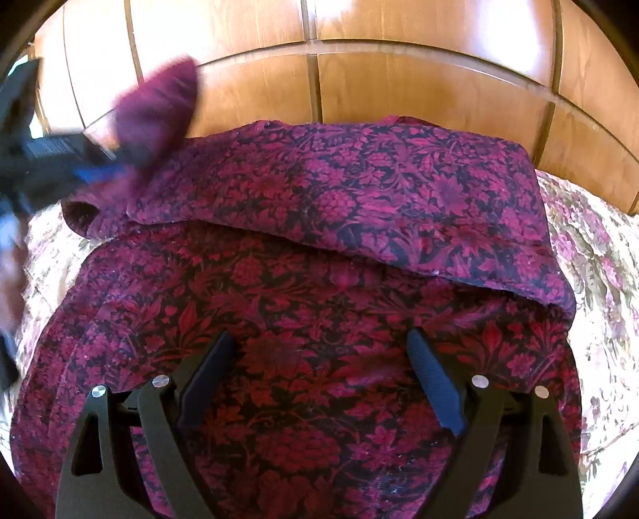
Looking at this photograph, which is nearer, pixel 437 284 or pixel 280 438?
pixel 280 438

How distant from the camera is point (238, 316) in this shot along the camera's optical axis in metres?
0.13

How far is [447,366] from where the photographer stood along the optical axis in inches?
3.02

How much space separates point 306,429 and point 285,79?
0.40 metres

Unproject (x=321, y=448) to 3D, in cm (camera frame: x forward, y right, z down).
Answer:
(8.0, 0.0, 7.4)

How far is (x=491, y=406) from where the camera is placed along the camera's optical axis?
5.3cm

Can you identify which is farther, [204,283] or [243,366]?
[204,283]

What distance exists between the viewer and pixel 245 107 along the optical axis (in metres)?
0.33

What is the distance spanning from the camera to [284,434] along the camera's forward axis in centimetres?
8.5

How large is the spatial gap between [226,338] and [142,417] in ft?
0.19

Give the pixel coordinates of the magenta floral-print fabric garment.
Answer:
(319, 248)

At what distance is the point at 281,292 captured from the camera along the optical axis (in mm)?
135

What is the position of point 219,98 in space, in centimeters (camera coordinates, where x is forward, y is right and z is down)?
(31.6, -17.4, -28.7)

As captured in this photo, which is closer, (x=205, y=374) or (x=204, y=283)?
(x=205, y=374)

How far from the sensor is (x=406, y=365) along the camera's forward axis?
102 mm

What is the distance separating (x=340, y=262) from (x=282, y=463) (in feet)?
0.36

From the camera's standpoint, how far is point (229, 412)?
0.301 feet

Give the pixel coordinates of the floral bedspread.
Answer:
(590,248)

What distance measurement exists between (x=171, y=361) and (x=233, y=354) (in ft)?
0.13
